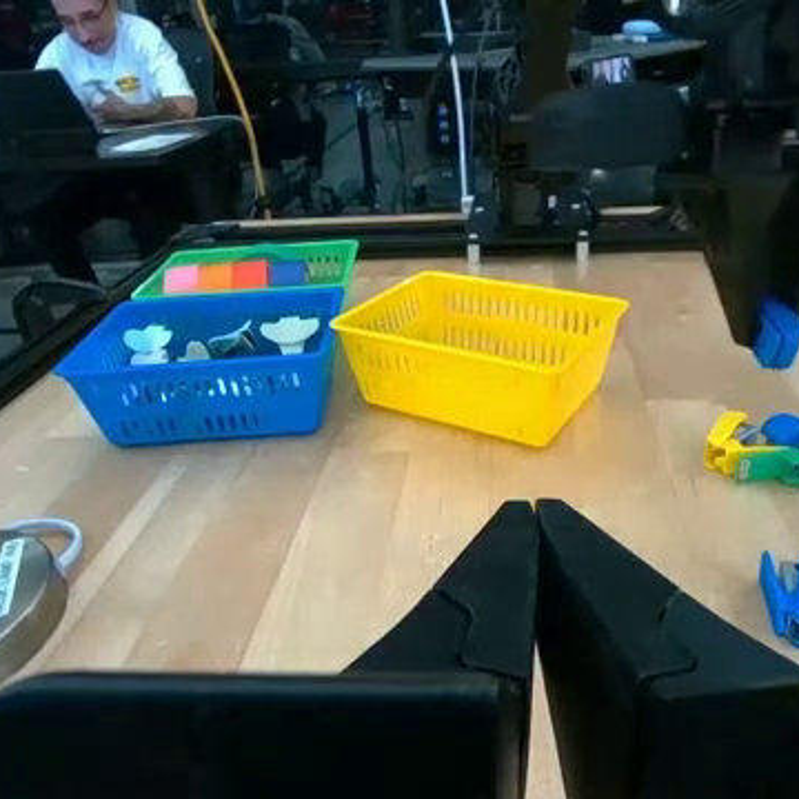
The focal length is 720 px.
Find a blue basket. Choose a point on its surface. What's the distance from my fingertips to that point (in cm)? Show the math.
Where the fingertips would meet: pixel (527, 533), depth ≈ 11.0 cm
Blue basket: pixel (249, 396), depth ≈ 40.9 cm
Forward = object depth - fingertip depth = 40.9 - 11.0 = 29.9 cm
Right of the fingertips ≈ -13.0 cm
Down from the fingertips ≈ -2.5 cm
Distance = √(forward² + right² + down²) = √(29.9² + (-13.0)² + (-2.5)²) = 32.7 cm
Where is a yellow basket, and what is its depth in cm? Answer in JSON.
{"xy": [438, 322], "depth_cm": 53.0}
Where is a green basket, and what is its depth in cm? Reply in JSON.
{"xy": [329, 256], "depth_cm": 58.7}
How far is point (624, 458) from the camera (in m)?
0.389
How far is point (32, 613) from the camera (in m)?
0.285
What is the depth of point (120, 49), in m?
2.117
